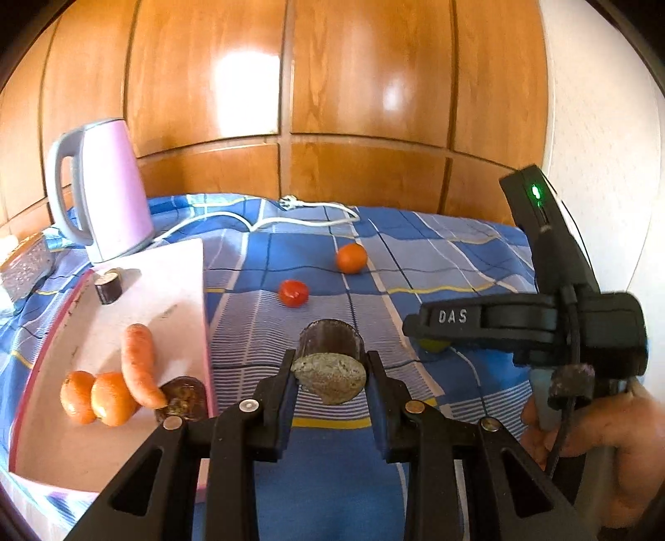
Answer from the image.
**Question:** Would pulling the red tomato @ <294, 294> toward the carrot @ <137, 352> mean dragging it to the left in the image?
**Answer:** yes

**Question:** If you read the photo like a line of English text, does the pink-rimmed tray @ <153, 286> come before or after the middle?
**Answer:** before

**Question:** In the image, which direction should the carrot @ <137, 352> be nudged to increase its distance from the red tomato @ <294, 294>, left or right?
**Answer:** left

